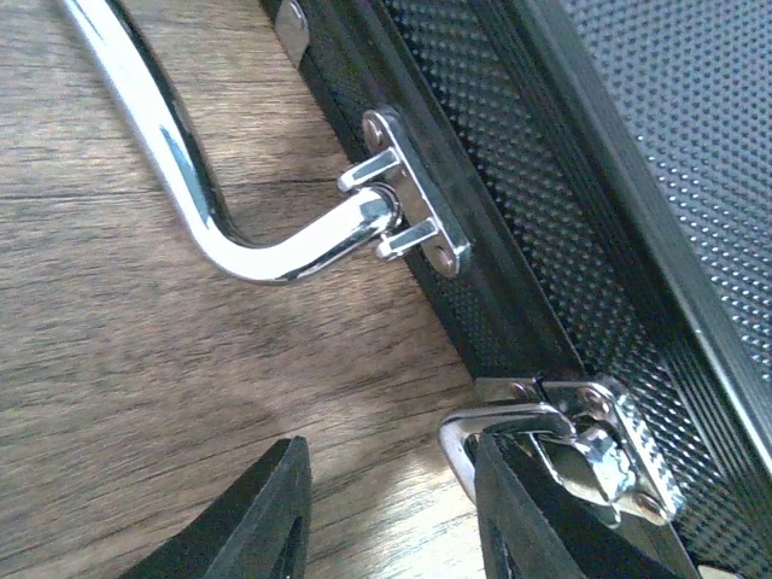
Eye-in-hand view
> Turn this picture upside down. Is the briefcase at column 561, row 157 then on the right or left of the chrome handle at column 140, row 87?
Left
> Placing a thin print of this photo face up on a lightbox and looking down, which side would the briefcase at column 561, row 157 appear on: right or left?
Right
> To drag the chrome handle at column 140, row 87 away from the centre of the photo, which way should it be pulled, right or left?
Left
